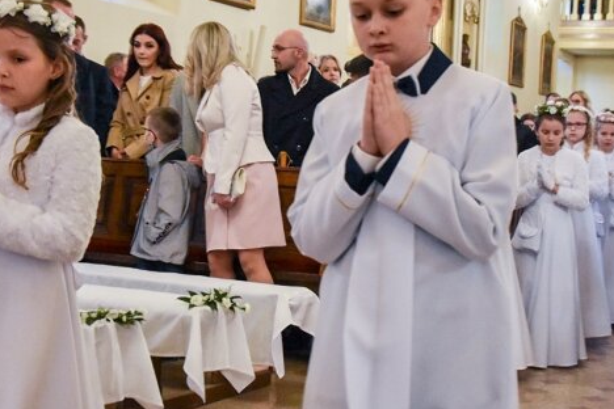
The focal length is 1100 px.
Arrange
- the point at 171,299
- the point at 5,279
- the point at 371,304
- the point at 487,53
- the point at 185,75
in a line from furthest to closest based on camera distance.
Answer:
the point at 487,53, the point at 185,75, the point at 171,299, the point at 5,279, the point at 371,304

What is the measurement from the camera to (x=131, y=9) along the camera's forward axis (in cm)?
1064

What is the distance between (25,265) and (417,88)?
1165 millimetres

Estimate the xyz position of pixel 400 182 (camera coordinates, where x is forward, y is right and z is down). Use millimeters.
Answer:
(2217, 189, -44)

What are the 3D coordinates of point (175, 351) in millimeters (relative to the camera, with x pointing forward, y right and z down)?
(5005, -598, 670)

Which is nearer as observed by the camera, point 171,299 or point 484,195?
point 484,195

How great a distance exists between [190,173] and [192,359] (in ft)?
6.44

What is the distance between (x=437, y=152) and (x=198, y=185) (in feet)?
14.9

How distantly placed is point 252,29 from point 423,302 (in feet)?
34.0

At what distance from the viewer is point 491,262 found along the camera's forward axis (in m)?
2.34

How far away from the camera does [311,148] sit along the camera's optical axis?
2.53 m

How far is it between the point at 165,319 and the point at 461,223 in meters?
2.96

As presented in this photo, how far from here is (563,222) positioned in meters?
7.33

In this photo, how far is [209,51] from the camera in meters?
6.12

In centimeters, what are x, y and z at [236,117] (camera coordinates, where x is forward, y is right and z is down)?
(608, -39, -48)

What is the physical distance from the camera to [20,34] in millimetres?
2943

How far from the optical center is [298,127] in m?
7.36

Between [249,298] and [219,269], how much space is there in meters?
0.87

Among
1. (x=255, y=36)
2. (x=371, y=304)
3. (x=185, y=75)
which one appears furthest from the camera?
(x=255, y=36)

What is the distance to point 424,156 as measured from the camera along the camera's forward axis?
223 cm

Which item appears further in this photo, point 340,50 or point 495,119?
point 340,50

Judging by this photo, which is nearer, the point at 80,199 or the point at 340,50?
the point at 80,199

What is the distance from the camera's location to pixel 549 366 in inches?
286
